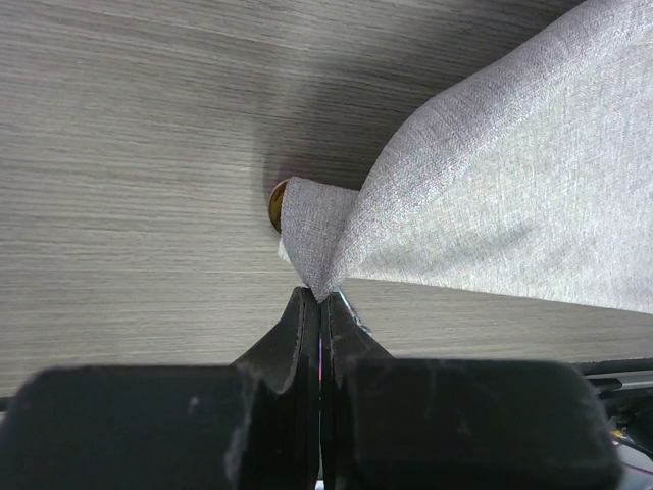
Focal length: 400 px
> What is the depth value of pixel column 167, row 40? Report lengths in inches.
6.7 in or so.
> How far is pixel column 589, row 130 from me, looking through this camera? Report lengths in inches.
Its depth is about 9.8 in.
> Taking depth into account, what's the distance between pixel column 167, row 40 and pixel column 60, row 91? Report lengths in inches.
Around 2.0 in, point to point.
